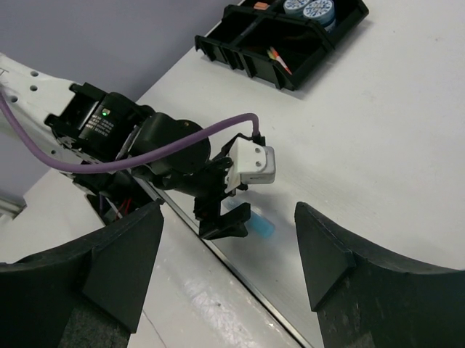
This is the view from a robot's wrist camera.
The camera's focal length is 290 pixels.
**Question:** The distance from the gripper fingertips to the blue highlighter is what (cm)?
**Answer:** approximately 32 cm

